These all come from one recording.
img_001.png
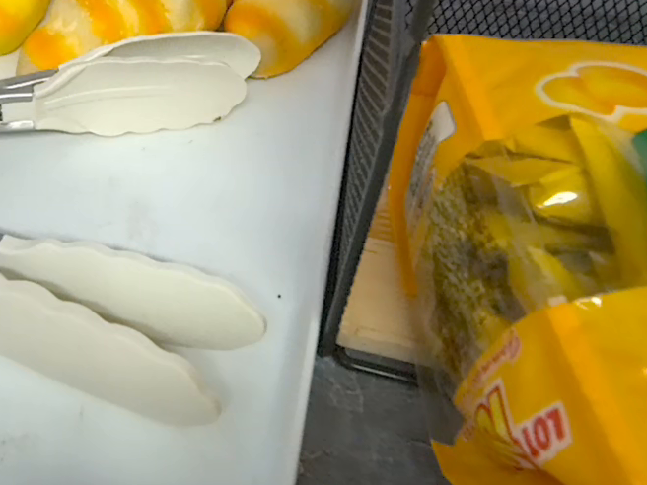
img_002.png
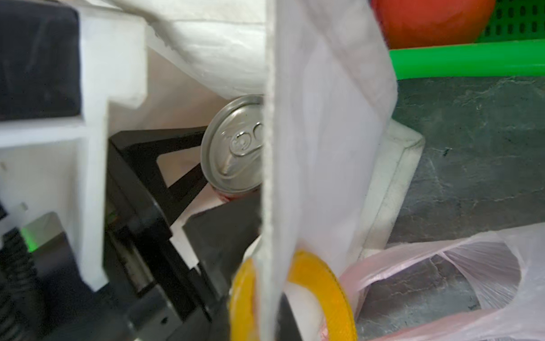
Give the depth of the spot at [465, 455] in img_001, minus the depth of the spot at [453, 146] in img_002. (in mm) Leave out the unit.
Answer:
-49
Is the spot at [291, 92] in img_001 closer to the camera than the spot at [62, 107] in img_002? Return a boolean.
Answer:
false
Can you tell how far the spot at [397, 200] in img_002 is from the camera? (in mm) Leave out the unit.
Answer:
248
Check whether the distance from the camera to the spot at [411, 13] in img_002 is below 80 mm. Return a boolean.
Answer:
false
